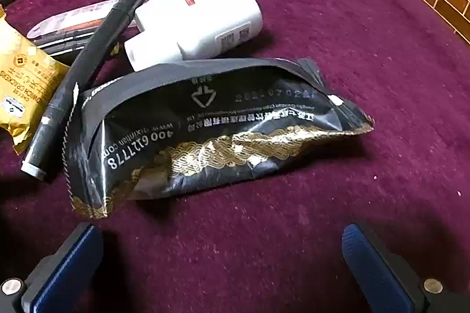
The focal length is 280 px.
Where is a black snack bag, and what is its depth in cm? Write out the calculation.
Location: (166, 129)
Endpoints: (196, 60), (227, 182)
Size in pixels = sqrt((227 - 196)**2 + (182 - 60)**2) = 126 px
True size ~ 5.0 cm
Depth = focal length * true size / size in pixels = 280 * 5.0 / 126 = 11.1 cm
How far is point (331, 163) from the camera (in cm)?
12.4
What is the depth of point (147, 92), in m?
0.09
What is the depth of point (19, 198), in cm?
11.5
